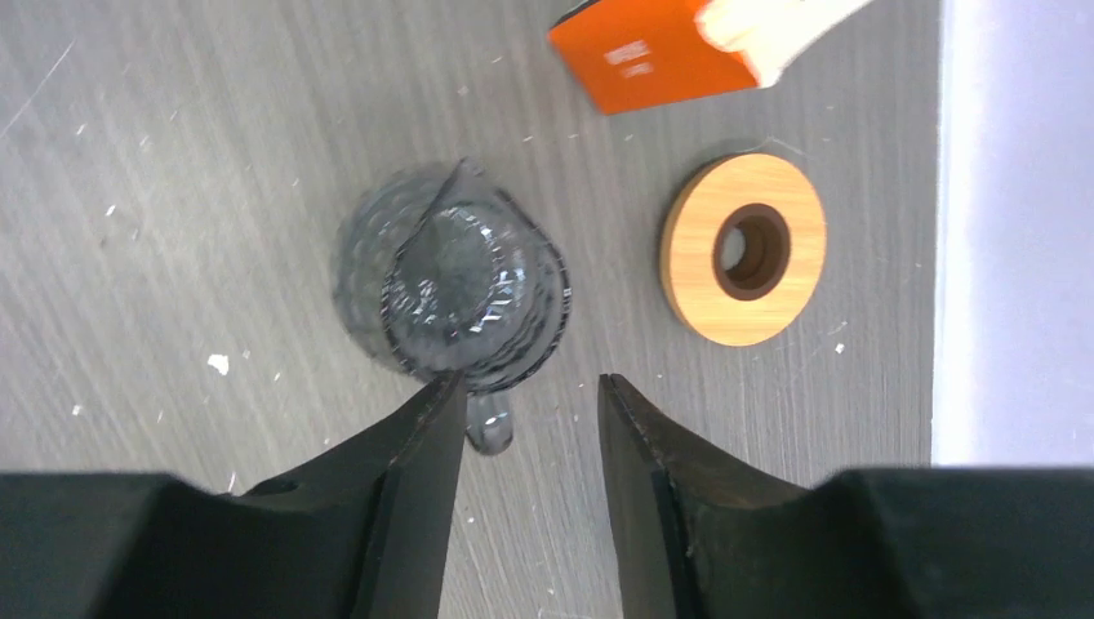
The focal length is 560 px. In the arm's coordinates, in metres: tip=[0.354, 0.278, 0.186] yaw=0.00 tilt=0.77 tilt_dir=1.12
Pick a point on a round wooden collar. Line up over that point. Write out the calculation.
Round wooden collar: pixel (738, 302)
Spot straight below the gripper: (461, 332)
Error right in the image: about 0.198 m
Error up in the image: about -0.014 m, ignoring height (the point only appears above the landing spot because of the viewpoint)
Image right, in the arm's axes = (cos(yaw), sin(yaw)) = (cos(0.00), sin(0.00)) = (1.000, 0.000)
Image up, in the arm's axes = (-sin(yaw), cos(yaw)) = (0.000, 1.000)
Move = error right * image right + error up * image up = 0.198 * (1.000, 0.000) + (-0.014) * (0.000, 1.000) = (0.198, -0.014) m
Goal = tip + move = (0.354, 0.278) + (0.198, -0.014) = (0.552, 0.264) m
Distance to move = sqrt(0.198^2 + (-0.014)^2) = 0.198 m
Lined up before moving (within 0.02 m)? 0.198 >= 0.02, so no
